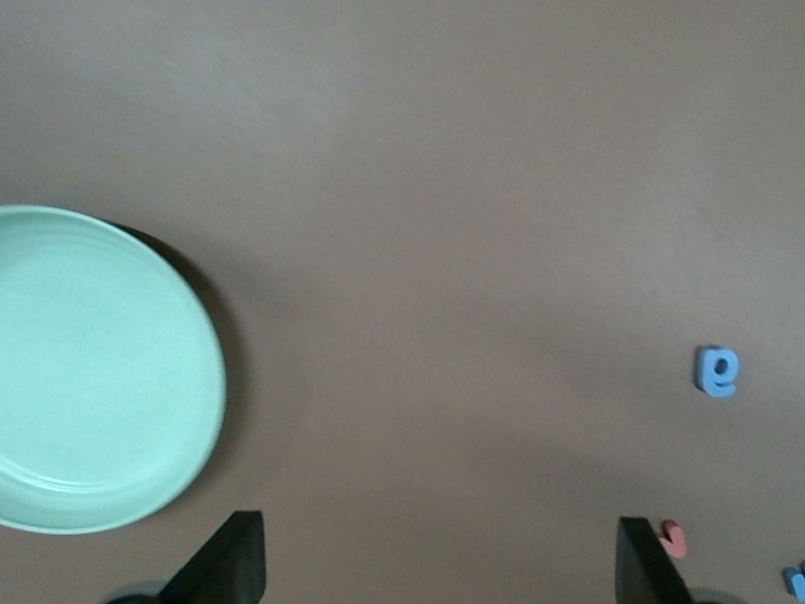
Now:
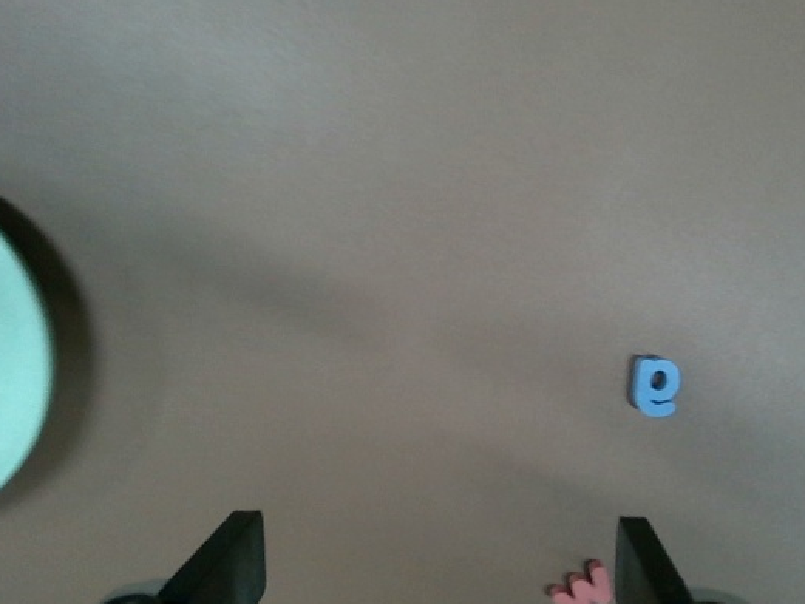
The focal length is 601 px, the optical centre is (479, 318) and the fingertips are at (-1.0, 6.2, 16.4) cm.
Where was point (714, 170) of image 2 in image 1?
[759, 186]
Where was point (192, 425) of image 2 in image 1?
[331, 423]
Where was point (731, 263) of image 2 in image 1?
[777, 264]
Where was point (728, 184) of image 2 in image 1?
[771, 198]
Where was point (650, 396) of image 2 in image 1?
[714, 380]
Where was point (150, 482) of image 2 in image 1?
[300, 472]
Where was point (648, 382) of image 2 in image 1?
[712, 368]
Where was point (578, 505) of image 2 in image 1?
[654, 476]
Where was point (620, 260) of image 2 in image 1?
[684, 266]
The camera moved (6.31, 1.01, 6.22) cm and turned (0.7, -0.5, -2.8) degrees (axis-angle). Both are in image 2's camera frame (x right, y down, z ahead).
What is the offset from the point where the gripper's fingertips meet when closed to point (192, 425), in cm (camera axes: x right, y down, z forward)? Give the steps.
Same point in image 1: (331, 423)
Lens distortion: small
Corrected for the turn = (331, 423) rotated by (-0.7, 0.5, 2.8) degrees = (331, 423)
Disparity in x = 331 - 192 = 139 px
Pixels from centre = 331 - 479 = -148 px
Depth = (focal length * move right - pixels from centre * move ahead) / disparity = (601 * 6.31 - (-148) * 6.22) / 139 = (3792.31 - (-920.56)) / 139 = 4712.87 / 139 = 33.9 cm
Right of the camera = (x - centre x) * depth / focal length = (192 - 479) * 33.9 / 601 = -16.2 cm
Down from the camera = (y - centre y) * depth / focal length = (425 - 318) * 33.9 / 601 = 6.0 cm
Offset = (right, down, depth) - fingertips = (-16.2, 6.0, 33.9) - (-1.0, 6.2, 16.4) = (-15.2, -0.2, 17.5) cm
Would closing now pinch that exact spot? no
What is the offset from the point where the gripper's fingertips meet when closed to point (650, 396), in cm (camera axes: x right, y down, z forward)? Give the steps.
Same point in image 1: (714, 380)
Lens distortion: small
Corrected for the turn = (714, 380) rotated by (-0.7, 0.5, 2.8) degrees = (717, 399)
Disparity in x = 717 - 650 = 67 px
Pixels from centre = 717 - 479 = 238 px
Depth = (focal length * move right - pixels from centre * move ahead) / disparity = (601 * 6.31 - 238 * 6.22) / 67 = (3792.31 - 1480.36) / 67 = 2311.95 / 67 = 34.5 cm
Right of the camera = (x - centre x) * depth / focal length = (650 - 479) * 34.5 / 601 = 9.8 cm
Down from the camera = (y - centre y) * depth / focal length = (396 - 318) * 34.5 / 601 = 4.5 cm
Offset = (right, down, depth) - fingertips = (9.8, 4.5, 34.5) - (-1.0, 6.2, 16.4) = (10.8, -1.7, 18.1) cm
Would closing now pinch that exact spot? no
